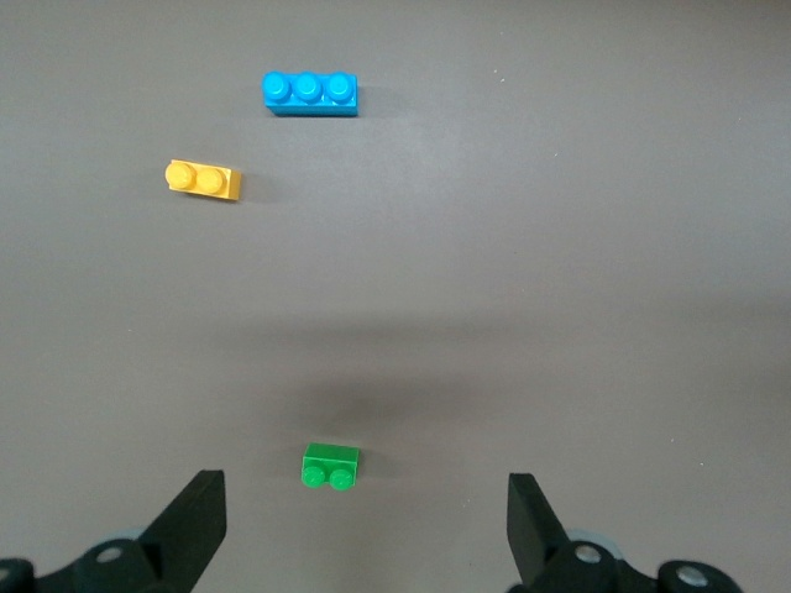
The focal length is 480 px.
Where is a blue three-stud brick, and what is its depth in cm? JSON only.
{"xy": [310, 94], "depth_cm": 47.1}
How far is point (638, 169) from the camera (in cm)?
54.2
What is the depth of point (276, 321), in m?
0.562
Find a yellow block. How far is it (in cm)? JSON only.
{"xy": [204, 182], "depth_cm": 48.7}
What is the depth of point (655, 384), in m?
0.585
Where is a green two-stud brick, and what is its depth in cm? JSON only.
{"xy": [331, 465], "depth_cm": 56.0}
